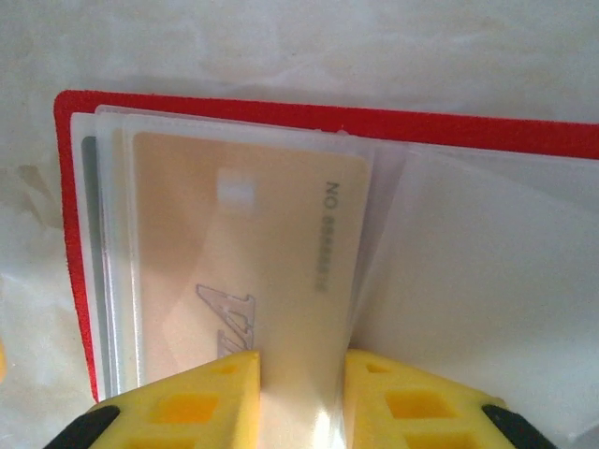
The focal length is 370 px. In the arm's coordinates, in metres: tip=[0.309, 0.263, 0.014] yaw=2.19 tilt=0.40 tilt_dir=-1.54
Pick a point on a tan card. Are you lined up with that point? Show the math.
Tan card: pixel (243, 253)
Spot straight below the gripper: (302, 367)
Gap right in the picture ≈ -0.012 m
Gap up in the picture ≈ 0.031 m
Picture right, in the arm's axes = (cos(yaw), sin(yaw)) = (cos(2.19), sin(2.19)) = (-0.580, 0.814)
Picture up, in the arm's axes = (-sin(yaw), cos(yaw)) = (-0.814, -0.580)
Move = gap right × picture right + gap up × picture up = -0.012 × (-0.580, 0.814) + 0.031 × (-0.814, -0.580) = (-0.018, -0.028) m
New position = tip + move = (0.309, 0.263) + (-0.018, -0.028) = (0.291, 0.235) m
Length of the move = √((-0.018)² + (-0.028)²) = 0.033 m
Lined up (within 0.02 m)? 0.033 ≥ 0.02, so no
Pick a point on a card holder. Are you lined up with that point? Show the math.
Card holder: pixel (75, 234)
Spot straight below the gripper: (302, 367)
Gap right in the picture ≈ -0.068 m
Gap up in the picture ≈ 0.030 m
Picture right, in the arm's axes = (cos(yaw), sin(yaw)) = (cos(2.19), sin(2.19)) = (-0.580, 0.814)
Picture up, in the arm's axes = (-sin(yaw), cos(yaw)) = (-0.814, -0.580)
Move = gap right × picture right + gap up × picture up = -0.068 × (-0.580, 0.814) + 0.030 × (-0.814, -0.580) = (0.015, -0.073) m
New position = tip + move = (0.309, 0.263) + (0.015, -0.073) = (0.324, 0.190) m
Length of the move = √(0.015² + (-0.073)²) = 0.075 m
Lined up (within 0.02 m)? 0.075 ≥ 0.02, so no
